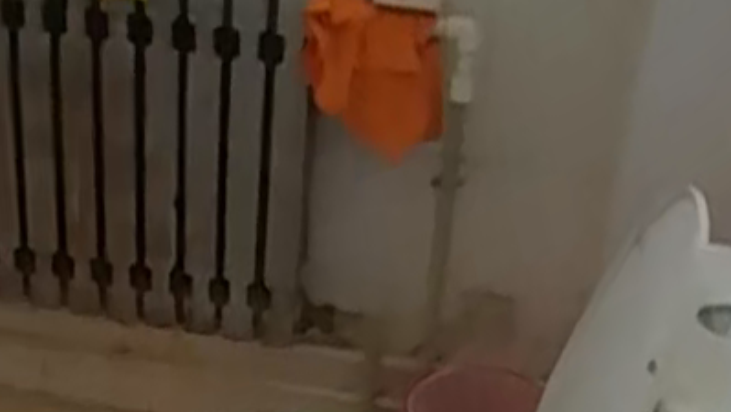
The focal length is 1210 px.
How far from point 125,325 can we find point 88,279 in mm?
104

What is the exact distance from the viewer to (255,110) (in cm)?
168.7

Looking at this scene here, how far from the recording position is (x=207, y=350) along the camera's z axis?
77.14 inches

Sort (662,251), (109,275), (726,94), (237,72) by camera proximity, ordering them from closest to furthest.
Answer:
(662,251), (726,94), (237,72), (109,275)

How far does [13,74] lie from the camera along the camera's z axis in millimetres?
1502

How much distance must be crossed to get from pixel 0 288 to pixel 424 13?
77.3cm

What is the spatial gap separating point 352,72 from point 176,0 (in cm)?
25.8

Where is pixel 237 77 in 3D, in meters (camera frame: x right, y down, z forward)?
(-0.173, -0.173, 1.640)

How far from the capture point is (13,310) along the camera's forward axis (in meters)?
1.913

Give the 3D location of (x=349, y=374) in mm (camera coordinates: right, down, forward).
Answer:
(-27, 275, 1964)

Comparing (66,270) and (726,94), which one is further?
(66,270)

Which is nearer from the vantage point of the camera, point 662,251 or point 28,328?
point 662,251

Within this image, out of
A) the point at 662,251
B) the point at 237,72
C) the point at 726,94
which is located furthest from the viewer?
the point at 237,72

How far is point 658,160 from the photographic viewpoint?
1413mm

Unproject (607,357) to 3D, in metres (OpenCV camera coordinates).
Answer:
(0.262, 0.165, 1.302)

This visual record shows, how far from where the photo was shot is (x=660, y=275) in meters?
1.226

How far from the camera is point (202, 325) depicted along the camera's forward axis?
1954 mm

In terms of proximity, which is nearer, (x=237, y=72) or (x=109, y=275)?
(x=237, y=72)

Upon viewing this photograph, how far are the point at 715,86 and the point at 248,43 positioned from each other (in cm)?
61.6

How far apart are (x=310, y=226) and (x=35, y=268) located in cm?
44.0

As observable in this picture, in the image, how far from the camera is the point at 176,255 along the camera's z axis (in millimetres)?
1866

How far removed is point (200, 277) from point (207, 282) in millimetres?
15

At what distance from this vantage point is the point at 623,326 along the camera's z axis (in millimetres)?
1263
